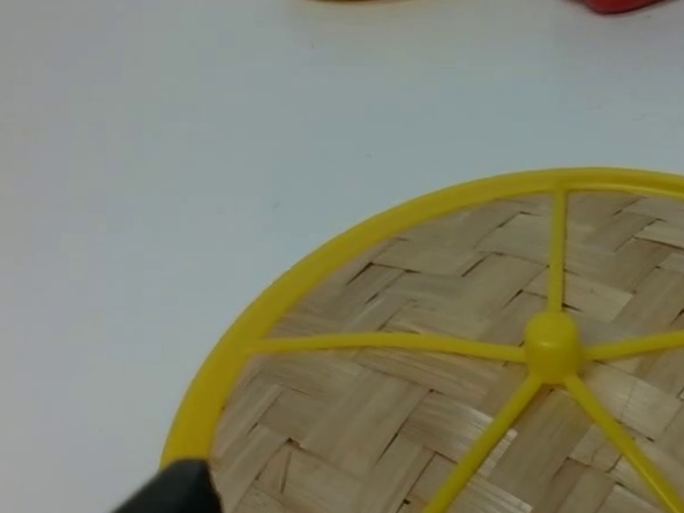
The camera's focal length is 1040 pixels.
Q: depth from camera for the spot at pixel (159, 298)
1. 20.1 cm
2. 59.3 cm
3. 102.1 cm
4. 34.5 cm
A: 4.
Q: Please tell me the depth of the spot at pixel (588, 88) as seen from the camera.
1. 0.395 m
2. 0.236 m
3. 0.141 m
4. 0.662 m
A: 1.
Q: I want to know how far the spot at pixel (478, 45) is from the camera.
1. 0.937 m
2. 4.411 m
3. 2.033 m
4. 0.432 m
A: 4.
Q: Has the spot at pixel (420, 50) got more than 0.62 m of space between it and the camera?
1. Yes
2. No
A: 2.
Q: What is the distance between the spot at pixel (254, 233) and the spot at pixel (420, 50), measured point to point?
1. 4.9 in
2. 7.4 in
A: 1.
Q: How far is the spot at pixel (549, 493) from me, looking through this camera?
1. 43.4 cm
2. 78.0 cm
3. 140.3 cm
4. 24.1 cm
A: 4.
